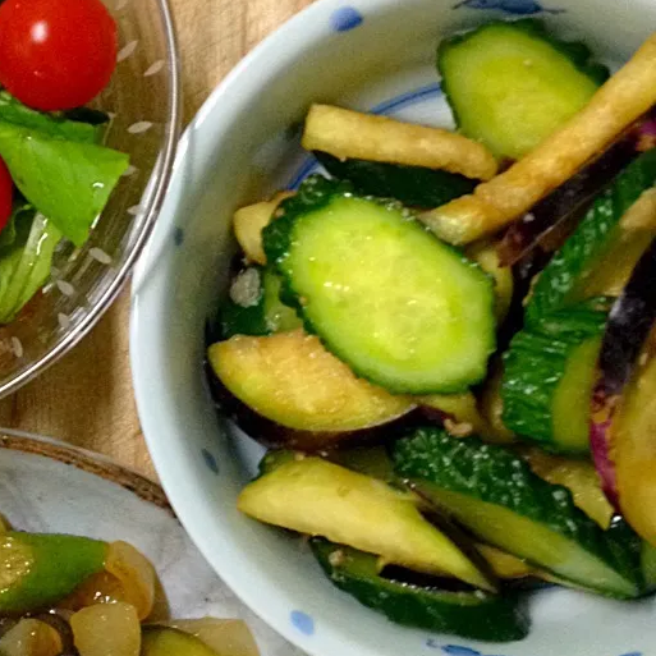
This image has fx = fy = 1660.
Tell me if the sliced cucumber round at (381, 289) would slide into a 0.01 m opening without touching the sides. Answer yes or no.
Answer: No
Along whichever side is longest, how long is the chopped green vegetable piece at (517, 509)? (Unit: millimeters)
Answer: Approximately 54 mm
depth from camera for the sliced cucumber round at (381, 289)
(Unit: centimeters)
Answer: Approximately 31.1 cm
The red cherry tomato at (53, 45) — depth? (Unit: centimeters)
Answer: Approximately 32.9 cm
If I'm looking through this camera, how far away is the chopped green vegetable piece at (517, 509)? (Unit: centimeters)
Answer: Approximately 31.2 cm
